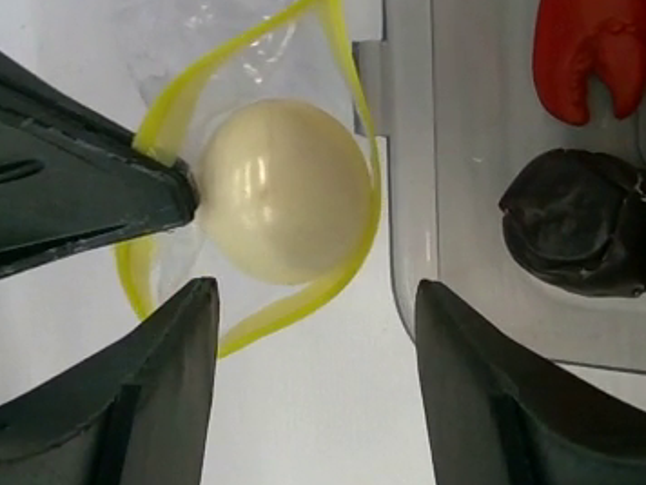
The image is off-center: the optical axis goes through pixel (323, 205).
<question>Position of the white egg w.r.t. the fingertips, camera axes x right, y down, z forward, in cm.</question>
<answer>(-0.8, -2.8, 2.1)</answer>
